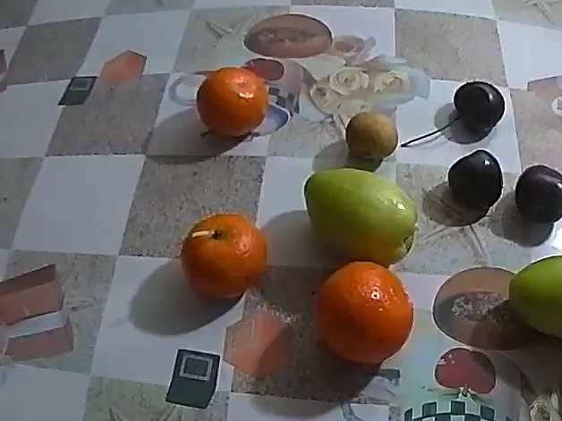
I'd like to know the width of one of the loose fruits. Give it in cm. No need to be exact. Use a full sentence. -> From the image, the width of one of the loose fruits is estimated at 4 cm.
